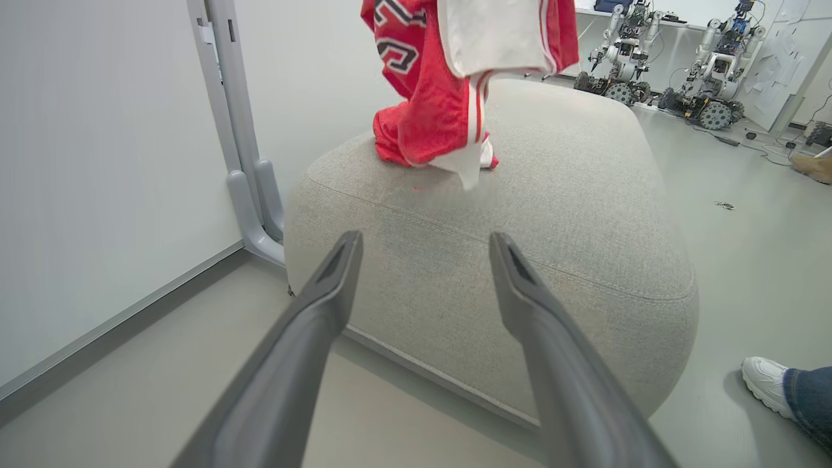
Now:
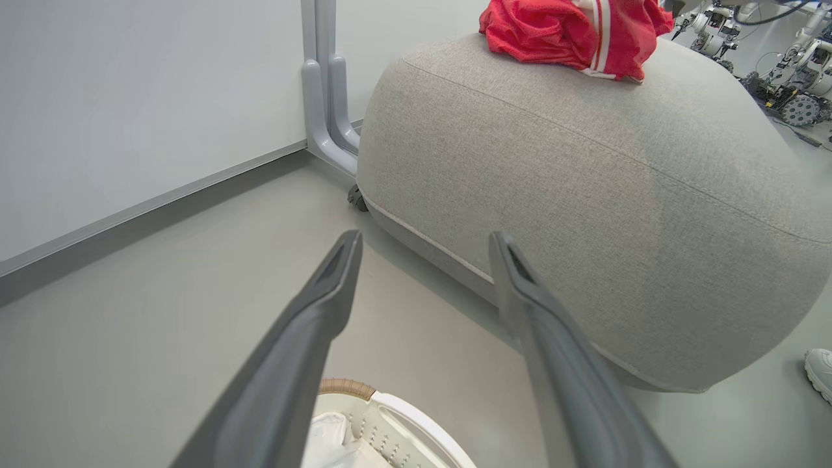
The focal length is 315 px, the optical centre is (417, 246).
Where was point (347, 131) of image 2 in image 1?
[282, 225]
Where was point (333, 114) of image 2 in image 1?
[266, 211]
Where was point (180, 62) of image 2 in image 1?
[102, 204]
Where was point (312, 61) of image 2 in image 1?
[236, 171]
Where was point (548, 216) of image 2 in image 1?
[447, 305]
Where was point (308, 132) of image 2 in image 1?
[243, 233]
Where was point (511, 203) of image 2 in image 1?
[415, 296]
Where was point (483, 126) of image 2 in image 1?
[377, 233]
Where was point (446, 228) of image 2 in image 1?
[370, 319]
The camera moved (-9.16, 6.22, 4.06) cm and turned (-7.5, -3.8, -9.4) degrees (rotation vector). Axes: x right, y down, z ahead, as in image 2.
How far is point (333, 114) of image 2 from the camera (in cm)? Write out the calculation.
Same point in image 1: (266, 211)
Lens distortion: small
Without the rotation = (266, 211) rotated by (7.5, 3.8, 9.4) degrees = (298, 147)
Parallax in x = 298 − 333 = -35 px
Pixels from centre = 298 − 417 = -119 px
Depth = (focal length × move right − pixels from centre × move ahead) ÷ parallax = (315 × (-9.16) − (-119) × 4.06) ÷ (-35) = (-2885.4 − (-483.14)) ÷ (-35) = -2402.26 ÷ (-35) = 68.6 cm
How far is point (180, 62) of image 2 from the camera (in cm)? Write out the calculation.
Same point in image 1: (102, 204)
Lens distortion: too large to triangulate
Estimated depth ≈ 43.2 cm
